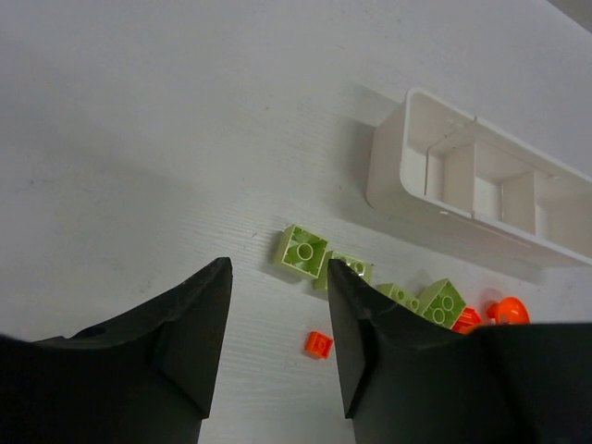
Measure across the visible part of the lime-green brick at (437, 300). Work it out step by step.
Real span ≈ 3.7 cm
Edges: (425, 289), (456, 319)
Span in pixels = √((456 − 425)² + (319 − 289)²) = 43 px
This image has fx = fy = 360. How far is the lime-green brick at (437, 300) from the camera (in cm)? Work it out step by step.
Distance = focal length × real span ÷ span in pixels = 360 × 3.7 ÷ 43 = 31.0 cm
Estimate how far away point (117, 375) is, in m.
0.056
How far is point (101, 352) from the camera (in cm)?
5.1
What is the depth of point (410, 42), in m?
0.398
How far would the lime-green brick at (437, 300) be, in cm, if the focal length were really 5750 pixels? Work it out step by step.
Distance = focal length × real span ÷ span in pixels = 5750 × 3.7 ÷ 43 = 494.8 cm
